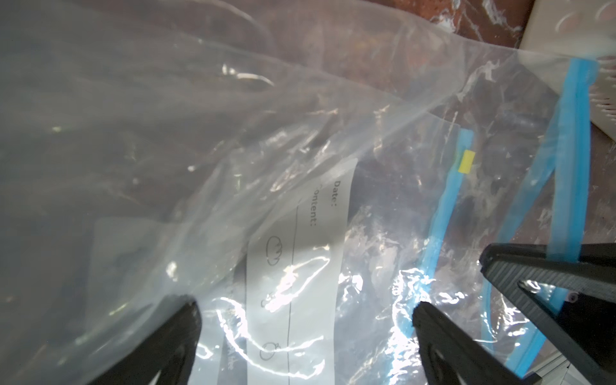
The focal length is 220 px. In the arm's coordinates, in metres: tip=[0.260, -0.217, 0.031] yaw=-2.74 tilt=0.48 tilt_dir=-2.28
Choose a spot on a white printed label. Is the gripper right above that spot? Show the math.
White printed label: at (294, 261)
Going straight down, the gripper lands at: (290, 283)
Error right in the image ~ 0.003 m
Error up in the image ~ 0.012 m
Image right, in the arm's axes = (cos(yaw), sin(yaw)) = (cos(-2.74), sin(-2.74)) = (-0.920, -0.391)
Image up, in the arm's axes = (-sin(yaw), cos(yaw)) = (0.391, -0.920)
Move = error right * image right + error up * image up = 0.003 * (-0.920, -0.391) + 0.012 * (0.391, -0.920) = (0.002, -0.012) m
Target = tip + move = (0.260, -0.217) + (0.002, -0.012) = (0.262, -0.229) m
Length of the move = sqrt(0.002**2 + (-0.012)**2) = 0.012 m
Lined up (within 0.02 m)? 0.012 < 0.02, so yes
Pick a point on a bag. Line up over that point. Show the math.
Bag: at (283, 161)
Going straight down, the gripper lands at: (290, 283)
Error right in the image ~ -0.002 m
Error up in the image ~ 0.060 m
Image right, in the arm's axes = (cos(yaw), sin(yaw)) = (cos(-2.74), sin(-2.74)) = (-0.920, -0.391)
Image up, in the arm's axes = (-sin(yaw), cos(yaw)) = (0.391, -0.920)
Move = error right * image right + error up * image up = -0.002 * (-0.920, -0.391) + 0.060 * (0.391, -0.920) = (0.025, -0.054) m
Target = tip + move = (0.260, -0.217) + (0.025, -0.054) = (0.285, -0.271) m
Length of the move = sqrt(0.025**2 + (-0.054)**2) = 0.060 m
Lined up already (within 0.02 m)? 0.060 >= 0.02, so no
